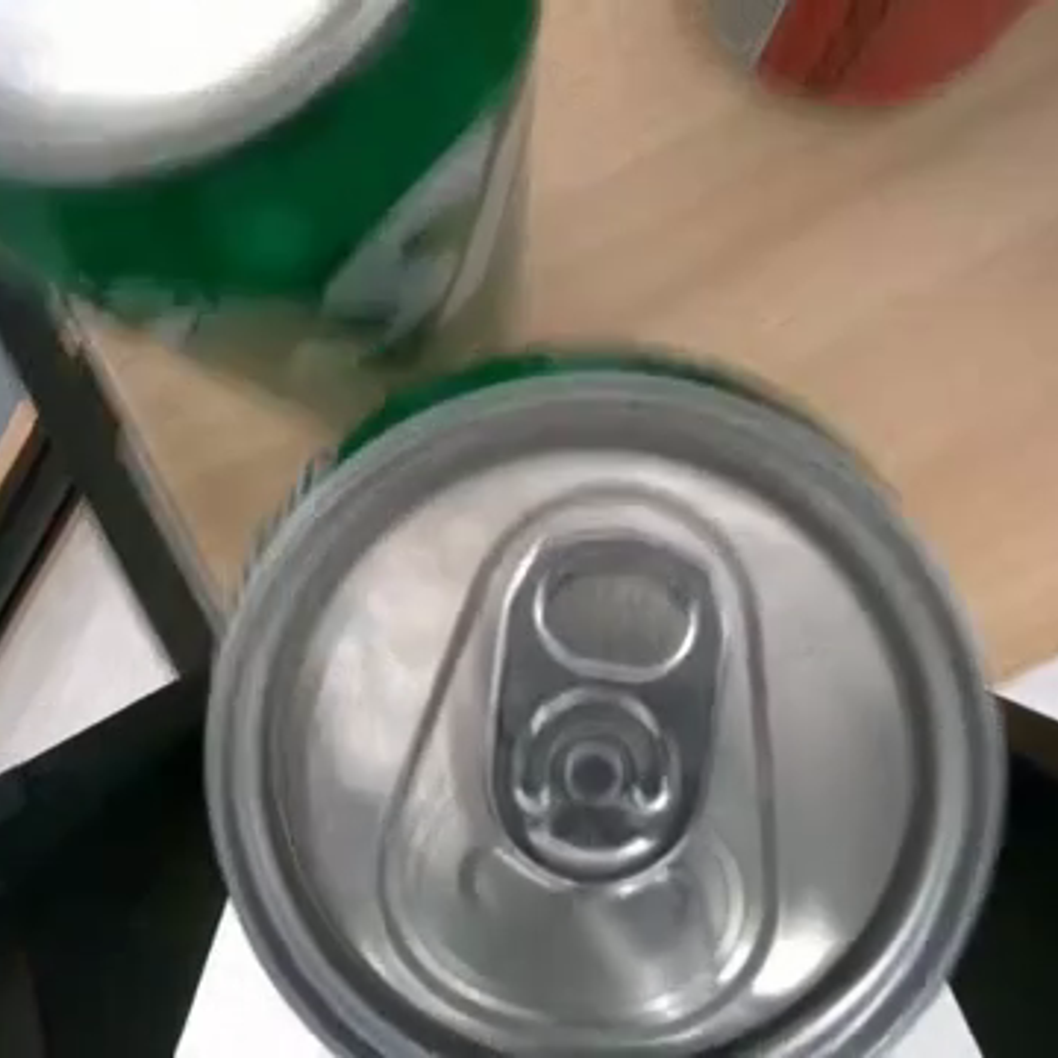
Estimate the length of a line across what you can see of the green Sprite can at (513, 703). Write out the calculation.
Actual span: about 6.6 cm
Opposite edges: (213, 703), (991, 703)
Span in pixels = 991 - 213 = 778 px
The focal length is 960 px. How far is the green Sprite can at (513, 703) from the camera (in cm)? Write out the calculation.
Depth = focal length * actual span / span in pixels = 960 * 6.6 / 778 = 8.1 cm
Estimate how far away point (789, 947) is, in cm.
7.9
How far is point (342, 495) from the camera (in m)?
0.082
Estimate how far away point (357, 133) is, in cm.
7.6
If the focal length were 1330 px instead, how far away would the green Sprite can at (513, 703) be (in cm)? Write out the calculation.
Depth = focal length * actual span / span in pixels = 1330 * 6.6 / 778 = 11.3 cm
